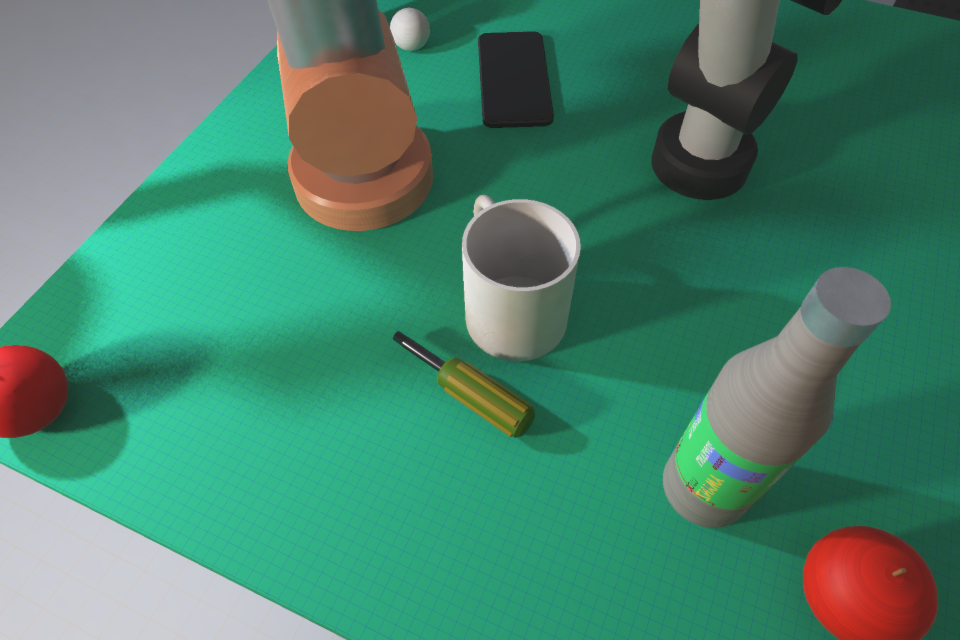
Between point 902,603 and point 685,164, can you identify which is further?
point 685,164

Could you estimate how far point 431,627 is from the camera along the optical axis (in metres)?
0.431

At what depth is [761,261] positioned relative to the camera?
58.8cm

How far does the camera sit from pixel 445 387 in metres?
0.507

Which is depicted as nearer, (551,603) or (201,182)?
(551,603)

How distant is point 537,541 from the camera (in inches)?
18.11

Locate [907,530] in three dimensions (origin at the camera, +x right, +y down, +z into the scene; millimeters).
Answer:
(289, 142, 462)

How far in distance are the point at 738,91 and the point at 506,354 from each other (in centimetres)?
27.2

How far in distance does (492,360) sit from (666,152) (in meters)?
0.253

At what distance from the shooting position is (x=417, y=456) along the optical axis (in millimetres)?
494

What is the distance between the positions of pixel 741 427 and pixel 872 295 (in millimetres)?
98

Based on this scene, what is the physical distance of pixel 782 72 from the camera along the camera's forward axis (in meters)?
0.534

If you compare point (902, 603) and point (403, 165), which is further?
point (403, 165)

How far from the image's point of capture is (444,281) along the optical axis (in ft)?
1.901

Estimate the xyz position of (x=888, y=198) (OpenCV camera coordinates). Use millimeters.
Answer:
(374, -111, 626)

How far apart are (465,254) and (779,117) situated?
40.9cm

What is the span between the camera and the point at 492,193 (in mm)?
634
